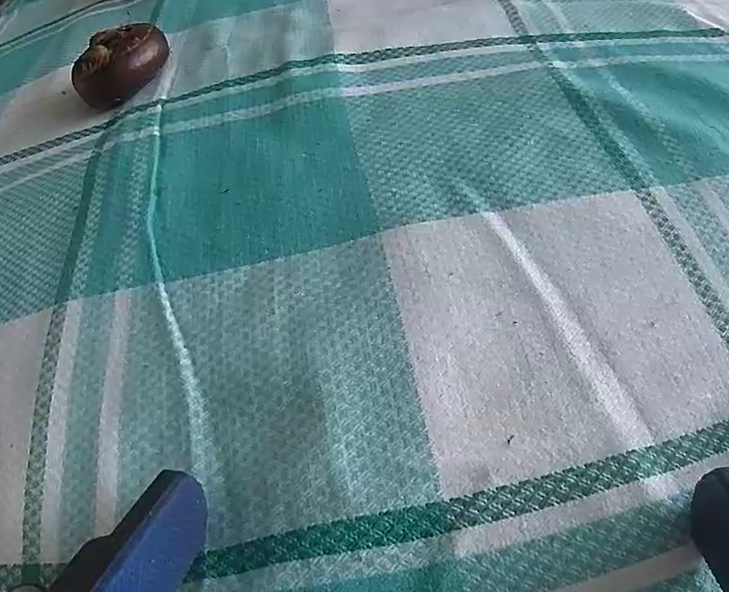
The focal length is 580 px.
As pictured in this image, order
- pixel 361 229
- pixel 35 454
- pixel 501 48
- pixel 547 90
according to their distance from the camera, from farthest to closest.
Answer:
pixel 501 48
pixel 547 90
pixel 361 229
pixel 35 454

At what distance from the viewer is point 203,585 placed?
0.102m

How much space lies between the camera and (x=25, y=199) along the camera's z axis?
19.0 cm

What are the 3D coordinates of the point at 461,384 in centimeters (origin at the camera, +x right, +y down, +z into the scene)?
(2.1, 1.9, 12.3)

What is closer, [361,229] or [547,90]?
[361,229]

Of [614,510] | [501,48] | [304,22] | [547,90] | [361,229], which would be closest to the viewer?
[614,510]

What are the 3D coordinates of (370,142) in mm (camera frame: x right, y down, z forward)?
(1, -49, 179)

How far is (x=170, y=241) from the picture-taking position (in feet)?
0.538

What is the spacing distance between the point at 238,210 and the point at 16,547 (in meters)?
0.112

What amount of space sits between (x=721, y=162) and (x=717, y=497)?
0.392ft

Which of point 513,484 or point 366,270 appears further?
point 366,270

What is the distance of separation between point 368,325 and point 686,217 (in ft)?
0.312

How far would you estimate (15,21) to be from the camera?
13.83 inches

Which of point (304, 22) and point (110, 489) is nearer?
point (110, 489)

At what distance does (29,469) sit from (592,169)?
0.177m

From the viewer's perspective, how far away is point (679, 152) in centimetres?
16.1

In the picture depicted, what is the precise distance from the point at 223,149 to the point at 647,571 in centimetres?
17.4

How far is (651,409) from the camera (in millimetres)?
111

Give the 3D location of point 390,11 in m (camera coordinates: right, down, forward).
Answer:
(0.009, -0.130, 0.240)

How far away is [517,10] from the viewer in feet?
0.749

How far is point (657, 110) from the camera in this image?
175 millimetres

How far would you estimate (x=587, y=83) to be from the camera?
0.189 metres
